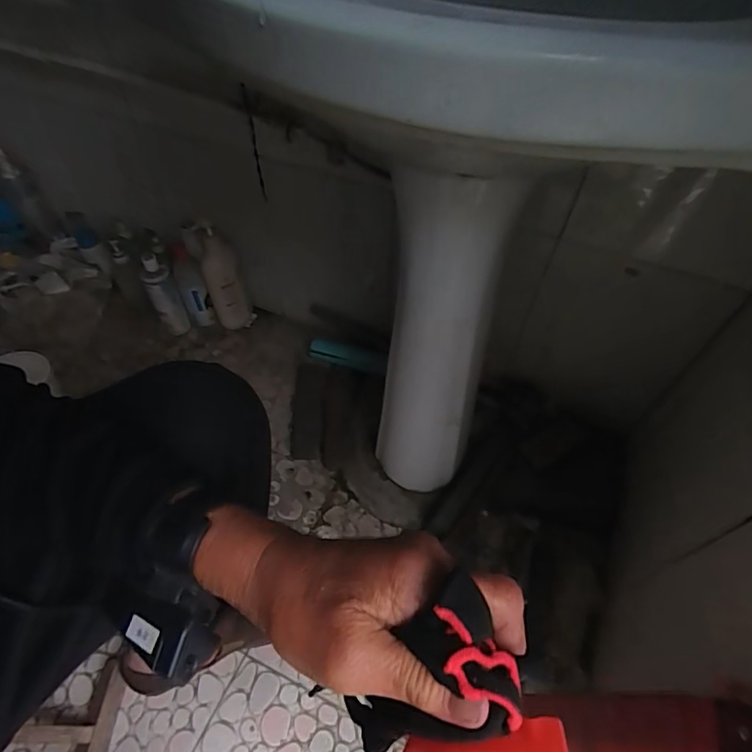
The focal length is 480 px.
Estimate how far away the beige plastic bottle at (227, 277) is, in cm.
101.3
